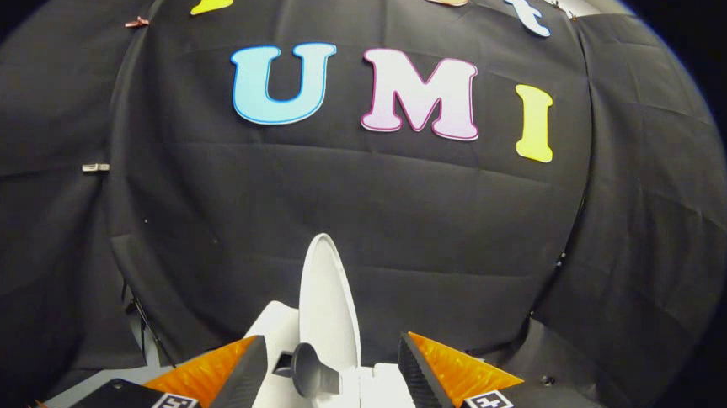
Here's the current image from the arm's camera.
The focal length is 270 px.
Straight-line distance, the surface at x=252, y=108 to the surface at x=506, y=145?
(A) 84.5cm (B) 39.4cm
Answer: (A)
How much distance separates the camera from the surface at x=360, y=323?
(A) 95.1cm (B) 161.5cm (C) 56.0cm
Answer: (A)
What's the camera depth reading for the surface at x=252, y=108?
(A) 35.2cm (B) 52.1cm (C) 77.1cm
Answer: (C)
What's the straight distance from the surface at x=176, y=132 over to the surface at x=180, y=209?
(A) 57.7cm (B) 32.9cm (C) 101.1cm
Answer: (B)
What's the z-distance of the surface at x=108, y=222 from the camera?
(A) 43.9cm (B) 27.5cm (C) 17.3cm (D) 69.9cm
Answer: (D)
